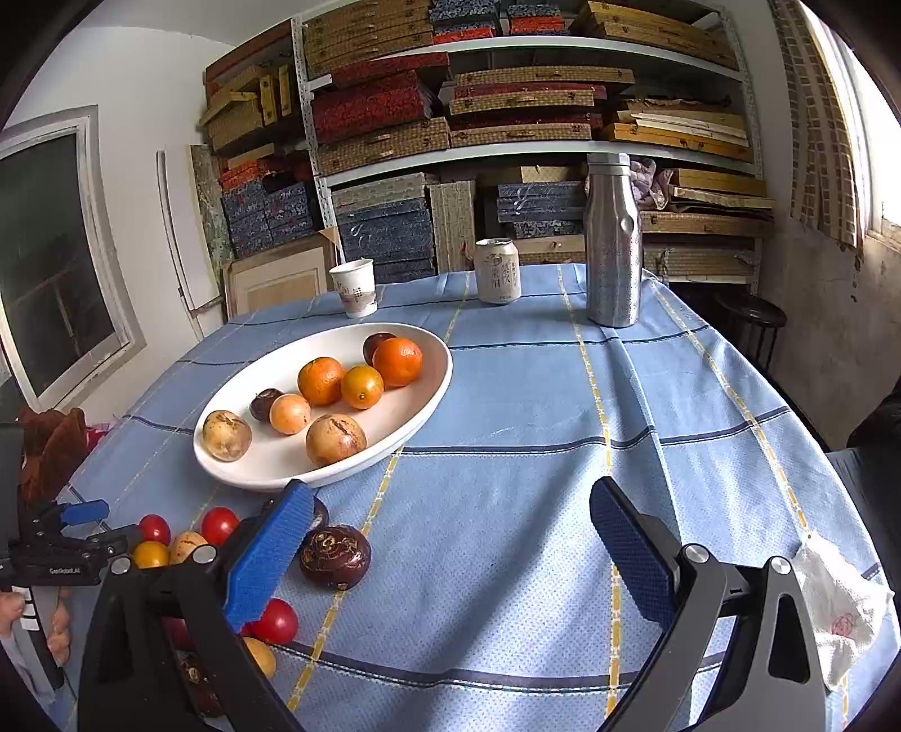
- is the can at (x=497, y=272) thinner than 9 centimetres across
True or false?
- True
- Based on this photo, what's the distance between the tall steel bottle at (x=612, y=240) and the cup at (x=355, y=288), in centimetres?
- They're about 38 centimetres apart.
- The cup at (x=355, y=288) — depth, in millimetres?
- Maybe 513 millimetres.
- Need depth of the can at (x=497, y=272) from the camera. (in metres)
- The can at (x=497, y=272) sits about 0.46 metres away.
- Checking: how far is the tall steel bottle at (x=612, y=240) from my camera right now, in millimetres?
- About 339 millimetres from the camera.
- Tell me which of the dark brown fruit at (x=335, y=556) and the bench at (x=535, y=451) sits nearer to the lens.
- Closer: the dark brown fruit
